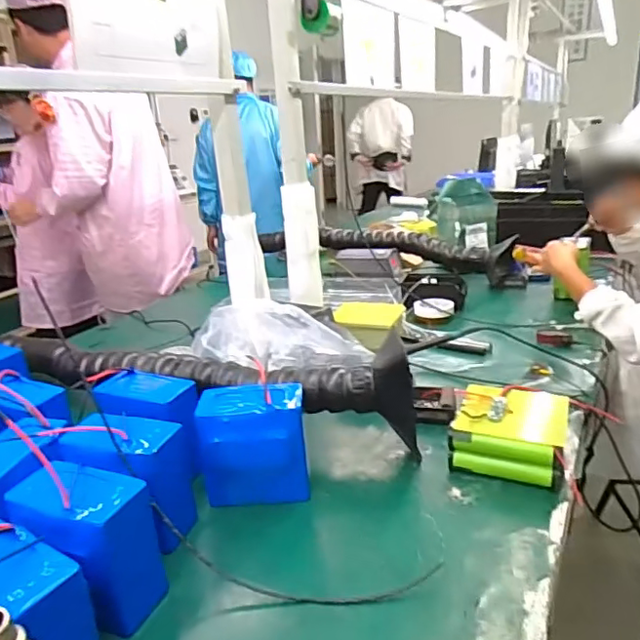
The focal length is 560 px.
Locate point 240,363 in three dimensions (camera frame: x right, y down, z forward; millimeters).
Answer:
(-135, 73, 939)

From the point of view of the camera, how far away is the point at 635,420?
4.419ft

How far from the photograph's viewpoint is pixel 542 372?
3.522 feet

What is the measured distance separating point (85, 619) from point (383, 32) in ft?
4.81

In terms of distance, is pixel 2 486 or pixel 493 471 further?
pixel 493 471

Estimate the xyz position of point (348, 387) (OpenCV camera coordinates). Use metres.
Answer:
(0.041, 0.099, 0.826)

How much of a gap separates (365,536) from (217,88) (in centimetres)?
74.4

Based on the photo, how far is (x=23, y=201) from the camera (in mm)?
2056

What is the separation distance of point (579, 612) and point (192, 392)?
4.224 ft

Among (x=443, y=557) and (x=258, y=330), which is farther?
(x=258, y=330)

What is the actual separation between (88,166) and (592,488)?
1865mm

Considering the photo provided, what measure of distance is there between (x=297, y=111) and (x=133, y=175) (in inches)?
38.42

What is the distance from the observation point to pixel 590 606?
58.89 inches

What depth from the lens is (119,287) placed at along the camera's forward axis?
2.02m

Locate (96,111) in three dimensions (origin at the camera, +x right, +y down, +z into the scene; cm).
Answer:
(-72.3, -67.2, 176.6)

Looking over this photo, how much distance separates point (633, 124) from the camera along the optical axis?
117.6 cm

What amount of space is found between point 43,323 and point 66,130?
2.985 feet

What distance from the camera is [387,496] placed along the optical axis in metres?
0.78

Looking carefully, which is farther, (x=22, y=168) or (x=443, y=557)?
(x=22, y=168)

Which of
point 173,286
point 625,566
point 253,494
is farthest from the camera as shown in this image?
point 173,286

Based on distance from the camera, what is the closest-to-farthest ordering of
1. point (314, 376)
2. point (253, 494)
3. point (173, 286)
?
point (253, 494) → point (314, 376) → point (173, 286)

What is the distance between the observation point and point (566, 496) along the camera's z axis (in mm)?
736

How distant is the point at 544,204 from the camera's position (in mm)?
2411
